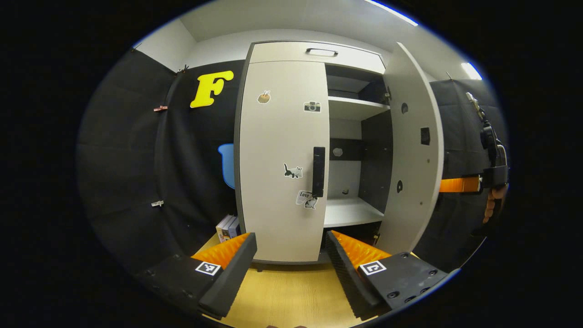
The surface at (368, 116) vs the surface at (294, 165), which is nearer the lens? the surface at (294, 165)
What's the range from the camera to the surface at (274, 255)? about 44.4 cm
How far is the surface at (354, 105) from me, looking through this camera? about 45.1 cm
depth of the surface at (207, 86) about 72.3 cm
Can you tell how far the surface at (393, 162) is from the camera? about 41.0 cm
